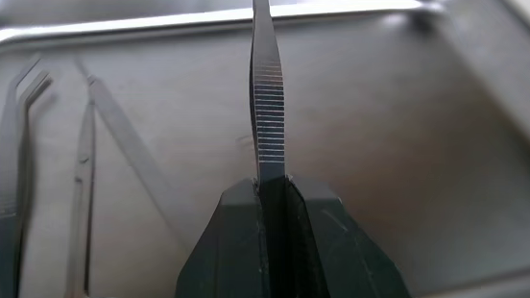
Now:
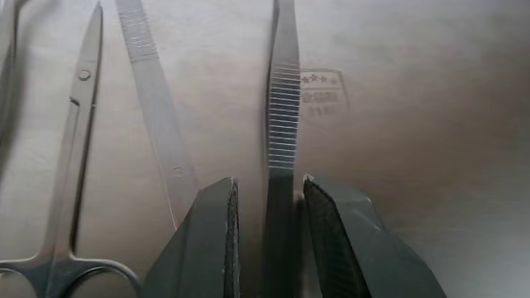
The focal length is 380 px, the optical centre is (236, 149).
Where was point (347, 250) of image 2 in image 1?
on the gripper
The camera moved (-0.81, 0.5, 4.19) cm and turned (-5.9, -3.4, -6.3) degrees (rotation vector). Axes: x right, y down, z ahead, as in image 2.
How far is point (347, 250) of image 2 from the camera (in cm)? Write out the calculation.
In image 1: it moves with the camera, so can't triangulate
Depth by eye ≈ 6.8 cm
